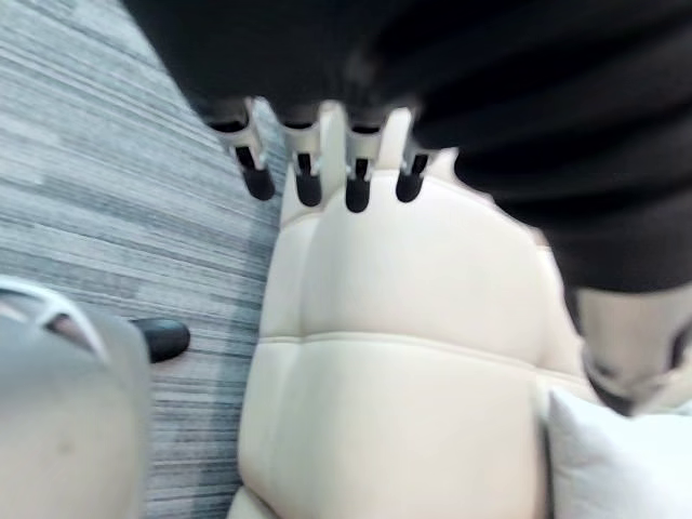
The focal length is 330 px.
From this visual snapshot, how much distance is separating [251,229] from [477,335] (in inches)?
17.43

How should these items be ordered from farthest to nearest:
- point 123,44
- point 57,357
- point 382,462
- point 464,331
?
point 123,44
point 464,331
point 382,462
point 57,357

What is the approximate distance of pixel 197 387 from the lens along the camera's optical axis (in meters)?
0.524

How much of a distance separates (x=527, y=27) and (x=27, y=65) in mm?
681

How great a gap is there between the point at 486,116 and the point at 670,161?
5.2cm

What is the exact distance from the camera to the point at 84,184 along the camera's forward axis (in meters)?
0.479

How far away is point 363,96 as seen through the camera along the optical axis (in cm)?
8.4

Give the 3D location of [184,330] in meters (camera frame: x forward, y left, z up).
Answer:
(0.516, 0.268, -0.095)

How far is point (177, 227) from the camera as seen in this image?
1.775ft

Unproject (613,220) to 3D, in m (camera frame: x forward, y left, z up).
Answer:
(0.104, -0.083, 0.016)

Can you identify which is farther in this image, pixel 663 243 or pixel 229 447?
pixel 229 447

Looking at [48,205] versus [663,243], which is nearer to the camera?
[663,243]

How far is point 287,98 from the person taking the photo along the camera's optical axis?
3.30 inches

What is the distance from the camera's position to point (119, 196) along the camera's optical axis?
0.501 meters

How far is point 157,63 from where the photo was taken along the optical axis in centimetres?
55.9

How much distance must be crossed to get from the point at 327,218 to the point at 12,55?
512mm

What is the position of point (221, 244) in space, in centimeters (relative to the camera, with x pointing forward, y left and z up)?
(57.5, 23.5, 4.4)

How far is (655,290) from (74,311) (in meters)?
0.320

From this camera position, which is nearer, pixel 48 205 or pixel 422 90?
pixel 422 90

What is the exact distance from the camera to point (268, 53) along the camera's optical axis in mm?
66

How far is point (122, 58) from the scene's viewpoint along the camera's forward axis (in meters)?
0.530

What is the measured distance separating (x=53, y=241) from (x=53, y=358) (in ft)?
1.287

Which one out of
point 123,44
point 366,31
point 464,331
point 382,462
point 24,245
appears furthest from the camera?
point 123,44
